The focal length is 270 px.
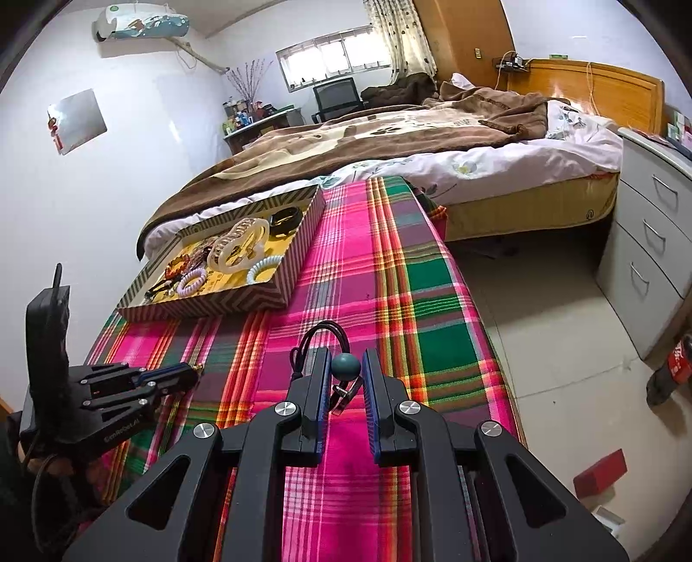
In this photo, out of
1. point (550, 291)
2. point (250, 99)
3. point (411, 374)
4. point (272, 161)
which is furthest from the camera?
point (250, 99)

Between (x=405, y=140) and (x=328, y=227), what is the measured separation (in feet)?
2.221

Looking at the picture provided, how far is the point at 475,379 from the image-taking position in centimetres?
14.8

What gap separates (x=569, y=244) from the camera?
2.674 ft

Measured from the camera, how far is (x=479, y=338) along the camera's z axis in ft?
0.550

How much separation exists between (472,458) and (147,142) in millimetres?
2202

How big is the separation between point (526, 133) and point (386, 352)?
0.865m

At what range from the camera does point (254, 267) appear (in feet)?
0.987

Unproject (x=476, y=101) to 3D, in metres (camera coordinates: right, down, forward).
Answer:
(0.771, -1.101, 1.118)

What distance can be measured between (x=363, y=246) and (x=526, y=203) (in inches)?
23.52

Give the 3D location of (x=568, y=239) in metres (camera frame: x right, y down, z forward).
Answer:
(0.978, -0.222, 0.838)

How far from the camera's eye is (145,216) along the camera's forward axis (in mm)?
1350

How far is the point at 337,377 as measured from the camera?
0.113 m

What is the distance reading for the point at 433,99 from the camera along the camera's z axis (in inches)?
61.88

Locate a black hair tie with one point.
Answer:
[322, 335]

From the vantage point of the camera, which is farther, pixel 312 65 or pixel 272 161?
pixel 312 65

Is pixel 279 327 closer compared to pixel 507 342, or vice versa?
pixel 279 327

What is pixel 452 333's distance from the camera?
0.178 meters
